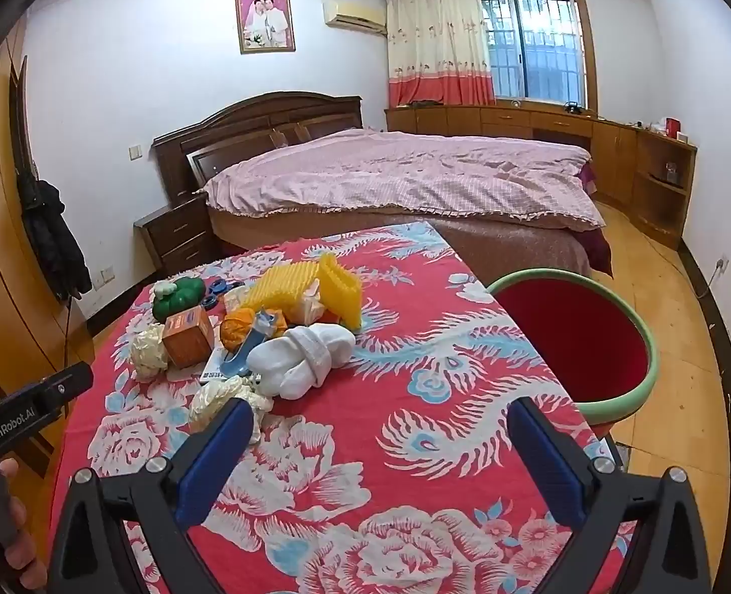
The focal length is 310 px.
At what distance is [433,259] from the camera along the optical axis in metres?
0.413

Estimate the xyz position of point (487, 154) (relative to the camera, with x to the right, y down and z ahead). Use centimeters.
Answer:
(61.2, -73.9, 137.0)

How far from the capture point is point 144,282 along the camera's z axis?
1.724 meters

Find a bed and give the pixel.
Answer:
(403,174)

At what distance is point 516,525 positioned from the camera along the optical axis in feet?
0.423

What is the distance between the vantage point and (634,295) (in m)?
1.070

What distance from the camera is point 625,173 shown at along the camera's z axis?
5.714ft

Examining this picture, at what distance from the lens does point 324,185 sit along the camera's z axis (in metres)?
1.169

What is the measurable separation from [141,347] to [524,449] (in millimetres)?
344

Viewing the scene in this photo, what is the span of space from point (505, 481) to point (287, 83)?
290.4 cm

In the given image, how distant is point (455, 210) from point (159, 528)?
87.5 centimetres

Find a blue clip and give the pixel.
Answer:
(241, 355)

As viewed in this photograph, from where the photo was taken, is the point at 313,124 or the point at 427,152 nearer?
the point at 427,152

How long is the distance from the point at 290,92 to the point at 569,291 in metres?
2.640

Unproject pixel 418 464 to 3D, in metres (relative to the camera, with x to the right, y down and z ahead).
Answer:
(0.034, 0.110, 0.181)

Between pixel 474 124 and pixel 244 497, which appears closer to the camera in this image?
pixel 244 497

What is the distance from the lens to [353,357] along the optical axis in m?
0.278

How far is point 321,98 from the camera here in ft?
7.866

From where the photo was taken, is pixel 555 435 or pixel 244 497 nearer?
pixel 555 435
